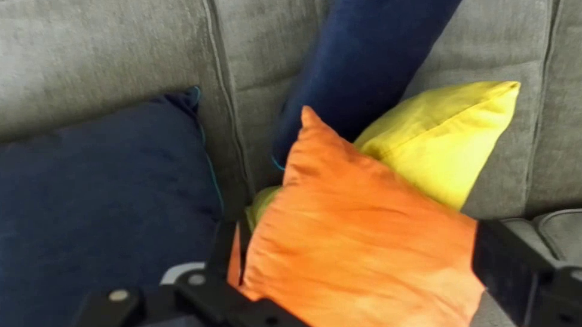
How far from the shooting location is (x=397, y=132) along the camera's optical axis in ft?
1.94

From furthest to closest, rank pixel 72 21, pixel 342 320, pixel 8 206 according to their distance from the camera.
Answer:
pixel 72 21 → pixel 8 206 → pixel 342 320

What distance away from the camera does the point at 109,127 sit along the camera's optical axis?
65.6 centimetres

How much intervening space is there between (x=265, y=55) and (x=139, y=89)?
215mm

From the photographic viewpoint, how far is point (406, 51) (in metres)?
0.62

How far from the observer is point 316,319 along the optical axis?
482 mm

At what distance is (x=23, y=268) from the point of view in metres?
0.56

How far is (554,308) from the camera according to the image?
0.317 ft

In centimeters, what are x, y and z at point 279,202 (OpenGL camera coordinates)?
(-1.4, -4.7, -52.7)

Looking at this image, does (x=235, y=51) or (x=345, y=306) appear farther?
(x=235, y=51)

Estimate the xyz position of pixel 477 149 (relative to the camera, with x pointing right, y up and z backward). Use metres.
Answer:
(0.252, 0.019, -0.607)

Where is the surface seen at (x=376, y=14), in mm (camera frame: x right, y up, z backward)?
(110, 193, -580)

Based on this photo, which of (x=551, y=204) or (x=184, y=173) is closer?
(x=184, y=173)

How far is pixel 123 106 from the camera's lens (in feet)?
2.37

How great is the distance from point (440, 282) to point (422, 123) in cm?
20.8

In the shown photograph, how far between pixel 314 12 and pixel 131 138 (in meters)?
0.35

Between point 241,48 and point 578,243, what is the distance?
71.9cm

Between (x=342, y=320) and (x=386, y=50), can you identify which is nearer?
(x=342, y=320)

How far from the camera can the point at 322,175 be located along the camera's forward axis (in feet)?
1.68

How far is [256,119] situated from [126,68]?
0.23 meters

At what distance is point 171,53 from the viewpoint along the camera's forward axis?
706mm

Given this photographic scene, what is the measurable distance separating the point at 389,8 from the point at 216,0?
0.924 ft

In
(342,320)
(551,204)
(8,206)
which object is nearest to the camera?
(342,320)
